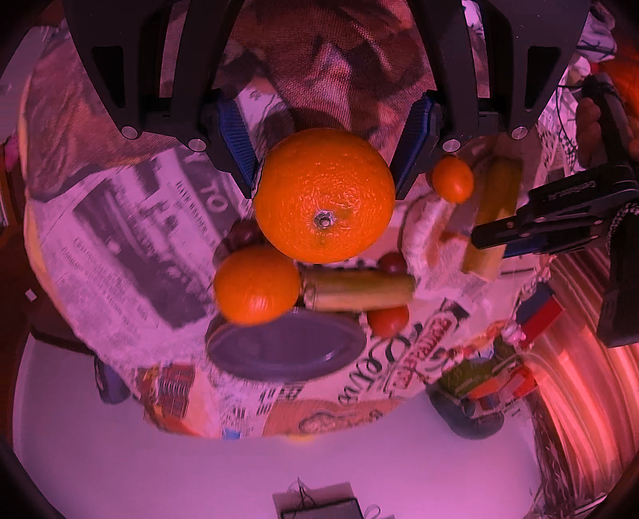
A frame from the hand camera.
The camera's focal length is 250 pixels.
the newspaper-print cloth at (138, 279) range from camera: 18 cm
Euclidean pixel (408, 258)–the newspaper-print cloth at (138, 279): 25 cm
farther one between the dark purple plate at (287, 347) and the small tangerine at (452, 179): The dark purple plate
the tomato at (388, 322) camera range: 25 cm
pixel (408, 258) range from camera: 21 cm
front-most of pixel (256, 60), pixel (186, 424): Pixel (256, 60)
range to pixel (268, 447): 98 cm
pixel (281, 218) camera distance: 9 cm
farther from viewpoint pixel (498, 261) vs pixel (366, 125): Pixel (498, 261)
